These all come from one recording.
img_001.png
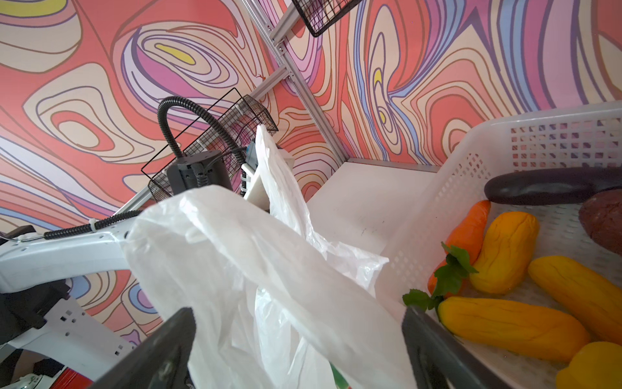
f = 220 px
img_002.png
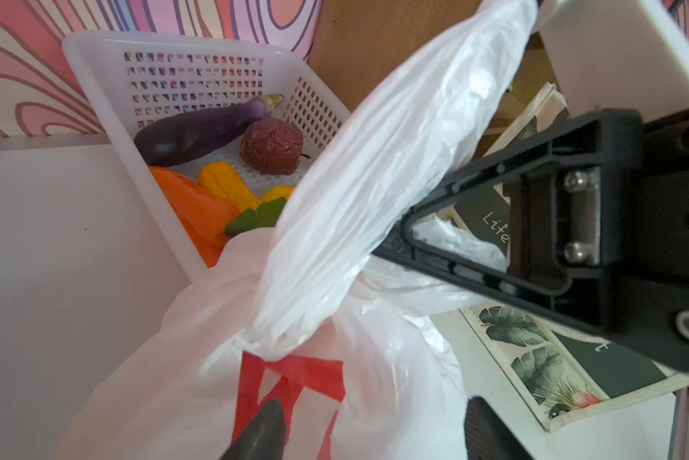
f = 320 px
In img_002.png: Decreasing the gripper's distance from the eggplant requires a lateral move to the left.
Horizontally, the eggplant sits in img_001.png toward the right.
